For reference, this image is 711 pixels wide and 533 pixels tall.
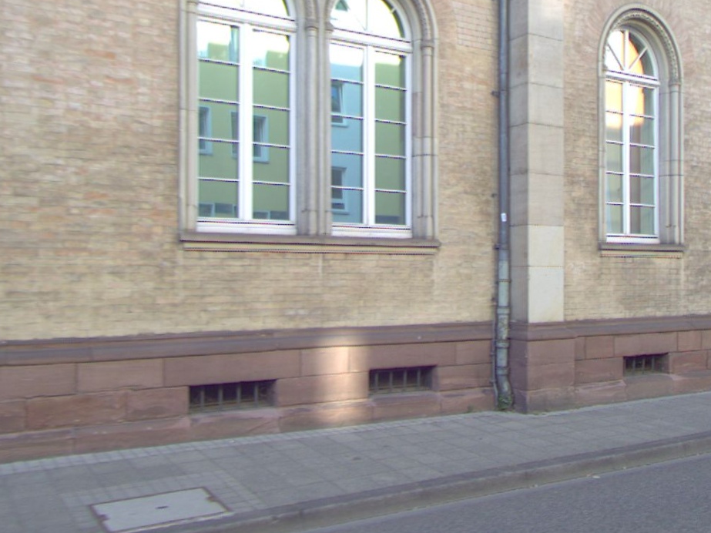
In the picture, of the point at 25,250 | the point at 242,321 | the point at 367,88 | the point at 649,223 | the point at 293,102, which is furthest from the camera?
the point at 649,223

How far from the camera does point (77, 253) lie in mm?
6360

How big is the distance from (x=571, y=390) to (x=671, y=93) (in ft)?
13.0

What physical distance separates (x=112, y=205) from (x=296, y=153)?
1.90 m

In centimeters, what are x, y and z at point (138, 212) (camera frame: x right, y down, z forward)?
(-188, -45, 660)

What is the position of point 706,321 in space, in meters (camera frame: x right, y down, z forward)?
(4.64, 0.70, 9.94)

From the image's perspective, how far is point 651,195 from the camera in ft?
32.2

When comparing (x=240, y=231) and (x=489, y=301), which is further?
(x=489, y=301)

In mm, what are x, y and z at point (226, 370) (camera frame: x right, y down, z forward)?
(-1217, 946, 7154)

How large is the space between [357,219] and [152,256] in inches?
87.5

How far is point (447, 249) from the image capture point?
8.24 meters

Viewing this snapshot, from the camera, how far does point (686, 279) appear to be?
32.3ft

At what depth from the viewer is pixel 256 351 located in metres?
7.05

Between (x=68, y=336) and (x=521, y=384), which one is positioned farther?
(x=521, y=384)

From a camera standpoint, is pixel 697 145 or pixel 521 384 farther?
pixel 697 145

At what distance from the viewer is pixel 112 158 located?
21.3ft

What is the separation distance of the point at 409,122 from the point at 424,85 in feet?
1.34

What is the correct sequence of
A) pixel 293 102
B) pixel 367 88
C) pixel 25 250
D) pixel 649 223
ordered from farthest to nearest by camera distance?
pixel 649 223 > pixel 367 88 > pixel 293 102 > pixel 25 250

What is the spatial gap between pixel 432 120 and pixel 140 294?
3.59 meters

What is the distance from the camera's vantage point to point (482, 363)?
332 inches

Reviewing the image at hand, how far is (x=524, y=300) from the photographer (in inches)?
327

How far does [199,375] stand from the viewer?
277 inches

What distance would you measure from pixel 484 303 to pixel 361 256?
65.9 inches
